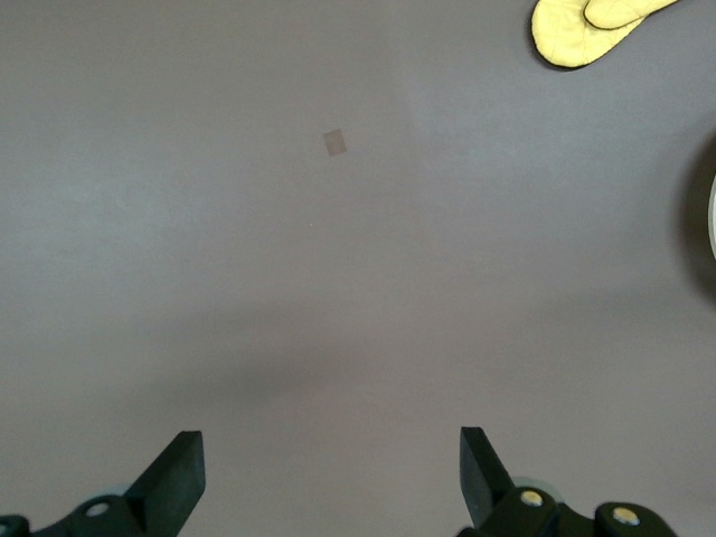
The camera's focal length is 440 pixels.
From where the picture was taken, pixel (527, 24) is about 52.2 centimetres away.
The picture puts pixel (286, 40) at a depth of 53.5 centimetres.
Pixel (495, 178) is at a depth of 55.0 centimetres.
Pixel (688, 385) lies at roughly 57.9 centimetres from the camera.
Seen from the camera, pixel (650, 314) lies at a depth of 56.7 centimetres.
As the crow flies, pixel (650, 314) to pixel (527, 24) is 40.3 centimetres.
